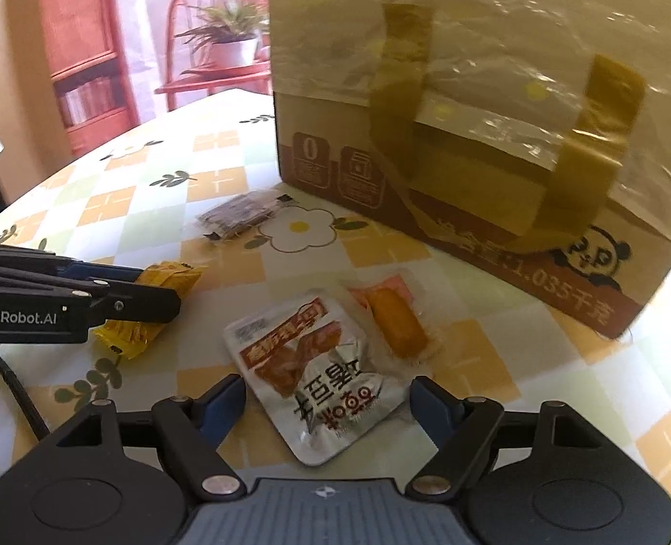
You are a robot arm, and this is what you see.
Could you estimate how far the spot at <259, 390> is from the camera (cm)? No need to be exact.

16 centimetres

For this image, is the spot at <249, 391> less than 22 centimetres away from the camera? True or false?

true

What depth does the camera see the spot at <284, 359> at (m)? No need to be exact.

0.17 metres

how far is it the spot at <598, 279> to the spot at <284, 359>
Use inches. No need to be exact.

7 inches

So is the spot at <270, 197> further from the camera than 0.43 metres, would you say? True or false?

false

